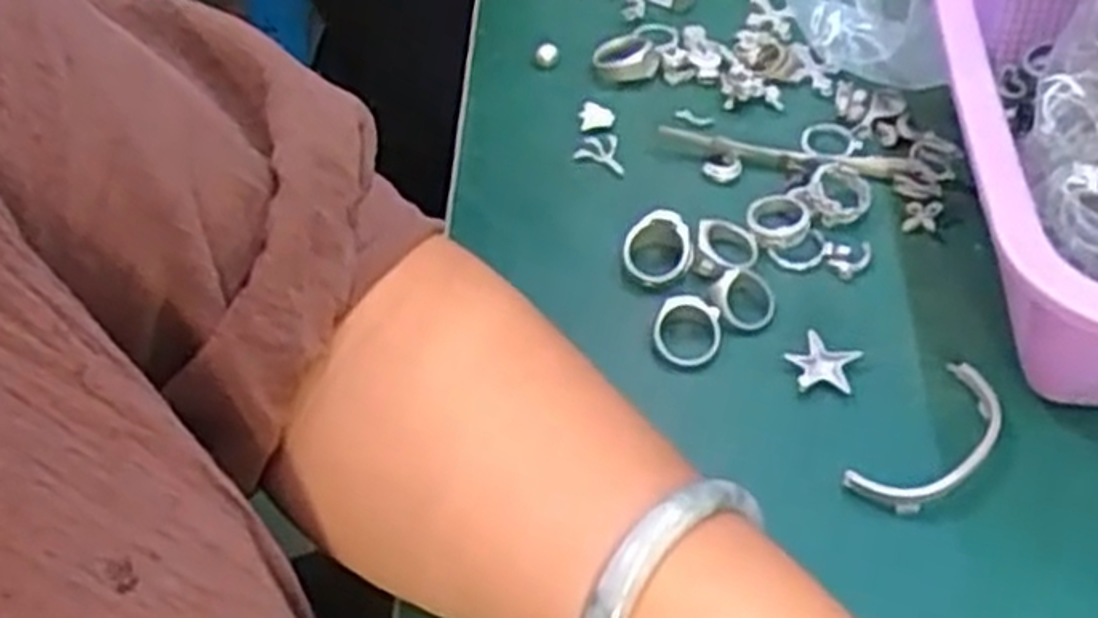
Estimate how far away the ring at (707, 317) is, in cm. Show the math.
Edge pixels: (687, 295), (687, 369)
True span: about 2.6 cm
Span in pixels = 369 - 295 = 74 px
Focal length: about 1120 px
Depth = focal length * true span / span in pixels = 1120 * 2.6 / 74 = 39.4 cm
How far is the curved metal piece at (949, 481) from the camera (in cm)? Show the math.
Edge pixels: (984, 377), (867, 499)
True span: about 5.4 cm
Span in pixels = sqrt((984 - 867)^2 + (499 - 377)^2) = 169 px
Depth = focal length * true span / span in pixels = 1120 * 5.4 / 169 = 35.8 cm
